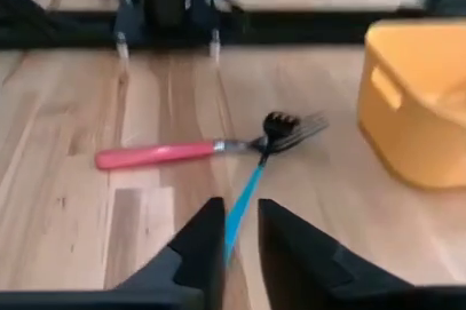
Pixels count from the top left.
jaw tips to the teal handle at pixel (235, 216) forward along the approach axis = 13.7 centimeters
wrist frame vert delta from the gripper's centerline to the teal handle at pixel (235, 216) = down by 8.3 centimeters
